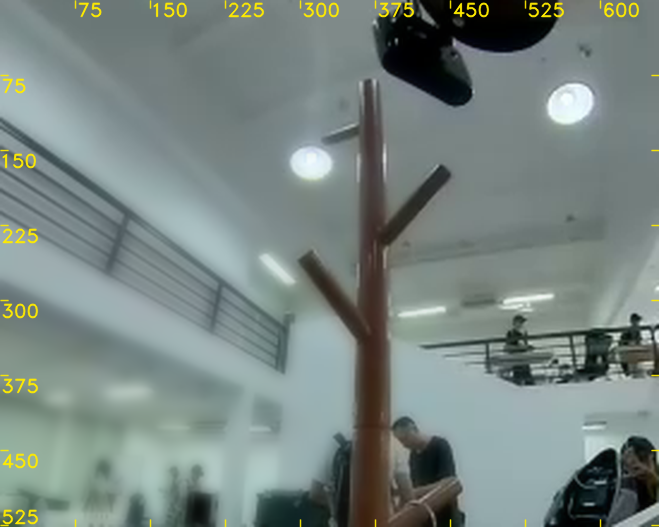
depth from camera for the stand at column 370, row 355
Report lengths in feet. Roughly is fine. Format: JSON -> {"result_ft": 1}
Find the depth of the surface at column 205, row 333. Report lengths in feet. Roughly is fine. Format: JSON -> {"result_ft": 14}
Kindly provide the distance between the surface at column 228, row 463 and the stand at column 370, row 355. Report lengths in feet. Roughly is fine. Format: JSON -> {"result_ft": 15}
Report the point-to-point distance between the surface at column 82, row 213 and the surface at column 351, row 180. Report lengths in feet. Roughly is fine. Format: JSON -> {"result_ft": 12}
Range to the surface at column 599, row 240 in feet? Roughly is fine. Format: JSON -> {"result_ft": 18}
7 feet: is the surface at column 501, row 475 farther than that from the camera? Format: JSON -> {"result": true}
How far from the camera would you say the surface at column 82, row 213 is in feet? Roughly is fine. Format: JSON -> {"result_ft": 11}
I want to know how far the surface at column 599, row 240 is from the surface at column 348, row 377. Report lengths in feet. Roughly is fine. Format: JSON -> {"result_ft": 16}
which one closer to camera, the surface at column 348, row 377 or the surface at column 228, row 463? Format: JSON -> {"result": "surface at column 228, row 463"}
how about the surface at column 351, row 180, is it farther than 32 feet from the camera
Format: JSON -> {"result": false}
